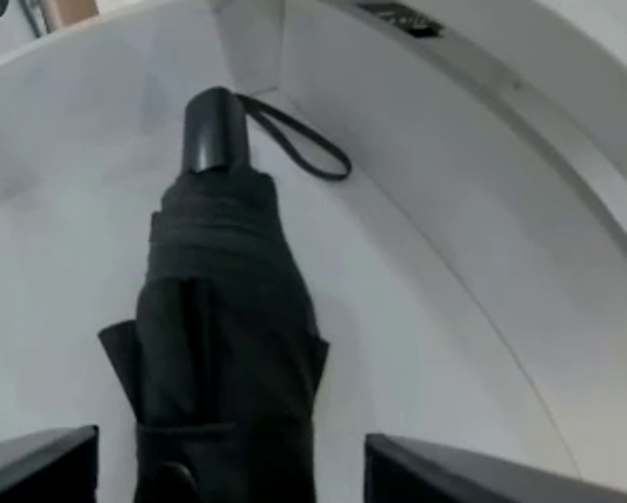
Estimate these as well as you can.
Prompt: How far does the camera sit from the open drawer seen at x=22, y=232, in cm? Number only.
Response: 13.5

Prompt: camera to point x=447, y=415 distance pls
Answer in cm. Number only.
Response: 14.1

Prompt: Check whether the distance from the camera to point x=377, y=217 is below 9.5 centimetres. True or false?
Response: False.

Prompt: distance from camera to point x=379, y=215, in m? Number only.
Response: 0.185

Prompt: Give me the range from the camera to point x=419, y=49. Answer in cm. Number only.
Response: 14.3

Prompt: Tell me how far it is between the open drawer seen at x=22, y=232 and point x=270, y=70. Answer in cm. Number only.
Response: 19.4

